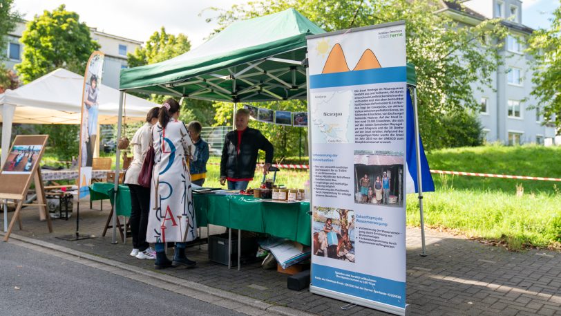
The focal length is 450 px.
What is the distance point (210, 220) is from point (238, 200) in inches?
24.8

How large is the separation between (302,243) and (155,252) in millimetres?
2069

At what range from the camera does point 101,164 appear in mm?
12320

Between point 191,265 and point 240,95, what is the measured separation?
389 centimetres

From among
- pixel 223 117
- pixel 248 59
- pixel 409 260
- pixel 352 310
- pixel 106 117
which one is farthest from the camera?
pixel 223 117

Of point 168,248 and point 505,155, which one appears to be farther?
point 505,155

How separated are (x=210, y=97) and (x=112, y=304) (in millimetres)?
5014

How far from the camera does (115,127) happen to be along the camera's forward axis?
101 feet

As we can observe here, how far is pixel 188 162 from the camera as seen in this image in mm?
5656

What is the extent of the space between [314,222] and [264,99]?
15.2 ft

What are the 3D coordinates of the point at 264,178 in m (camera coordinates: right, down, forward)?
(-0.23, 0.28, 6.34)

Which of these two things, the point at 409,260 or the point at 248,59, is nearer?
the point at 248,59

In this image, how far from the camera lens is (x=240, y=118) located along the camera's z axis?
6.67 m

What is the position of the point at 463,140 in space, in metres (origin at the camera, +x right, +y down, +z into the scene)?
(12.41, -1.22, 30.47)

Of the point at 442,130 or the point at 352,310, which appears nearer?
the point at 352,310

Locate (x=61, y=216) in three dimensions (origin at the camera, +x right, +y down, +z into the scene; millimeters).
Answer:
(-4642, 1228, 9492)

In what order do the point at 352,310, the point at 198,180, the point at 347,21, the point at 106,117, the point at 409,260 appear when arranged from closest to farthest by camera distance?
the point at 352,310 → the point at 409,260 → the point at 198,180 → the point at 106,117 → the point at 347,21

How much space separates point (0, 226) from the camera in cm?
839

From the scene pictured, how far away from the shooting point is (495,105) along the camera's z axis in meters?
37.3

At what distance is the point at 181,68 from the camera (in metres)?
5.80

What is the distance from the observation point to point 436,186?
12.3m

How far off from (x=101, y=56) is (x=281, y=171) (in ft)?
28.1

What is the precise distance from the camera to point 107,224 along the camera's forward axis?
7359mm
